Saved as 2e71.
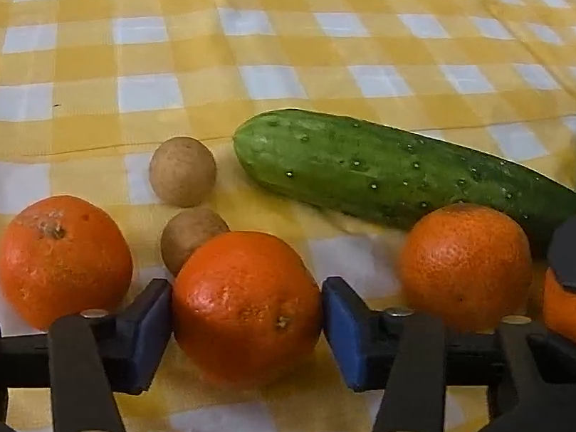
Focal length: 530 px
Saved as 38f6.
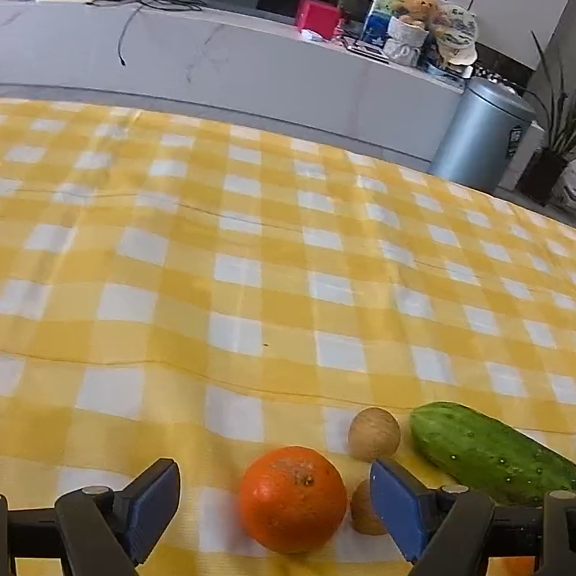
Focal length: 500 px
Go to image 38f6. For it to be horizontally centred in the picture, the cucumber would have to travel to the left.
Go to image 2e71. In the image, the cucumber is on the right.
